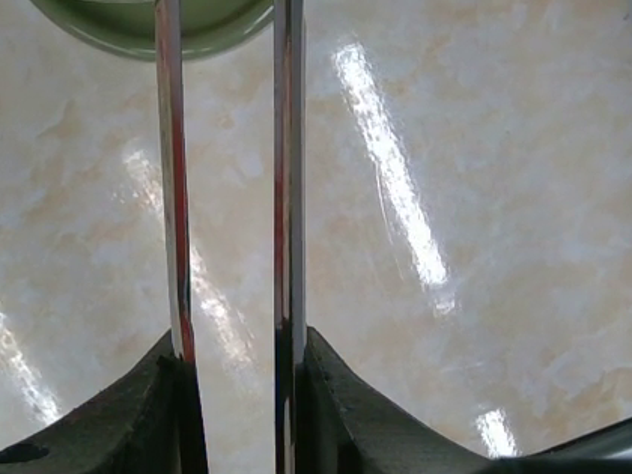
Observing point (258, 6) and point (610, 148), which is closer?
point (258, 6)

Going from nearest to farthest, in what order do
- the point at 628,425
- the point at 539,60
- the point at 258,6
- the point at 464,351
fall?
the point at 258,6 < the point at 539,60 < the point at 464,351 < the point at 628,425

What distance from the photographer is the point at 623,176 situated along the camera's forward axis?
342mm

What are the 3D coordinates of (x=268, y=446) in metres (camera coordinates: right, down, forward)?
(-0.030, 0.132, 0.365)

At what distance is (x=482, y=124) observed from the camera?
0.33 meters

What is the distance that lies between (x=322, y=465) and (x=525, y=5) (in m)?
0.29

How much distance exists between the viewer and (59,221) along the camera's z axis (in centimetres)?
31.3

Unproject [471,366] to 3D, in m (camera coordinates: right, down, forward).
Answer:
(0.094, 0.079, 0.364)

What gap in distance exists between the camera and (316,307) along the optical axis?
343mm

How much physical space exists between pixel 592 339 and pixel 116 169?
29.6 centimetres

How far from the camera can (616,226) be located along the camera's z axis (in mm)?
350

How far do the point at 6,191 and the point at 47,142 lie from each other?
3.6 cm

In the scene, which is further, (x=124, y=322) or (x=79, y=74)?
(x=124, y=322)

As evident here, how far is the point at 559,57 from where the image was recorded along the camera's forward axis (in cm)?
32.1

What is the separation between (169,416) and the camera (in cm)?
8.6

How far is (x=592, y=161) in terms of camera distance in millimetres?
338

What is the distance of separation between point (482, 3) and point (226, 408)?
10.46 inches

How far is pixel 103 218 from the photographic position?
1.035ft

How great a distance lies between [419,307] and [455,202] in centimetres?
6.4

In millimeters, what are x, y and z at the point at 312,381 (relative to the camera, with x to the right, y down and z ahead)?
(-1, 26, 105)

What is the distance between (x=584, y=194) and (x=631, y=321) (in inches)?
3.43

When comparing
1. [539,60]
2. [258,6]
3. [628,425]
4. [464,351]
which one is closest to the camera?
[258,6]

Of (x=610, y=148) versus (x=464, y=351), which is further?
(x=464, y=351)
